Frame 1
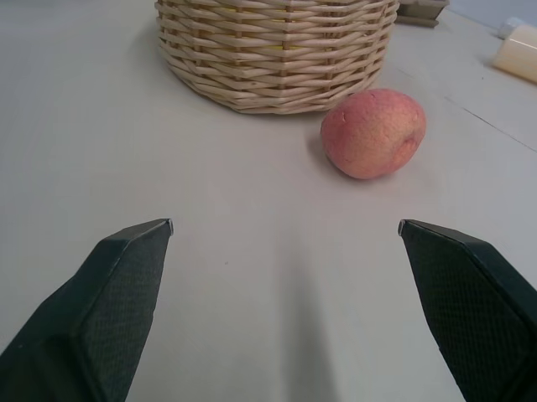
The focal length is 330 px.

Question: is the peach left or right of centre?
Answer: right

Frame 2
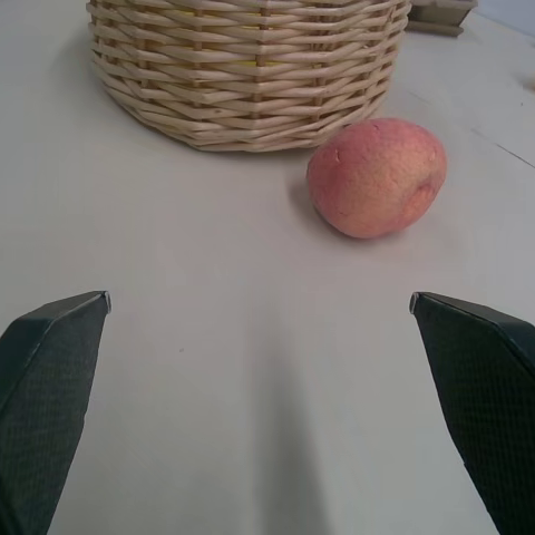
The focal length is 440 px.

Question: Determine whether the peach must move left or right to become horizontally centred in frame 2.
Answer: left

